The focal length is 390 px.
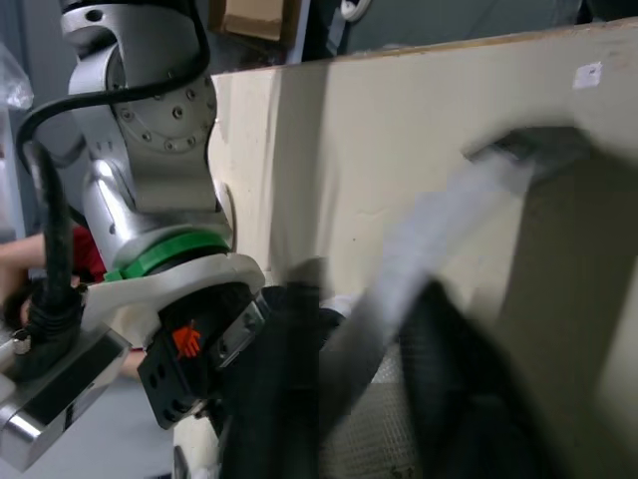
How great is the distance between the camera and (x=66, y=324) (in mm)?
110

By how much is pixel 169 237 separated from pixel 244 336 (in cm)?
6.7

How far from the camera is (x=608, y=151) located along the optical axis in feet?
0.266

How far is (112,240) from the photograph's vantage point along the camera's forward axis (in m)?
0.175

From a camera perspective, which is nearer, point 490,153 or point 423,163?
point 490,153

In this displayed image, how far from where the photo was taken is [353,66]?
0.557ft

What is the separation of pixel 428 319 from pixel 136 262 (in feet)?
0.469

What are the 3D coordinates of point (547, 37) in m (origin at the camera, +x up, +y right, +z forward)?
(0.048, 0.054, 0.093)

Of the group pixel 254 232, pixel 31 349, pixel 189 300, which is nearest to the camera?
pixel 31 349

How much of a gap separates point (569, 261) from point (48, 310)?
0.131 meters

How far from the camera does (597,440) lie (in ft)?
0.274

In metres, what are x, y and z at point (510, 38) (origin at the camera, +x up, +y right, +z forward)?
(0.053, 0.050, 0.101)

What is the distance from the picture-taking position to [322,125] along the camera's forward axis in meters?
0.196

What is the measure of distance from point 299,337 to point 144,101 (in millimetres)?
149

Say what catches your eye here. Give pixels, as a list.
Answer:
- white strap (419, 250)

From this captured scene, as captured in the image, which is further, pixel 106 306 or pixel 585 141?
pixel 106 306

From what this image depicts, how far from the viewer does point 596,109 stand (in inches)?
3.28

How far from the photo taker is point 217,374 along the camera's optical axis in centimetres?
14.7
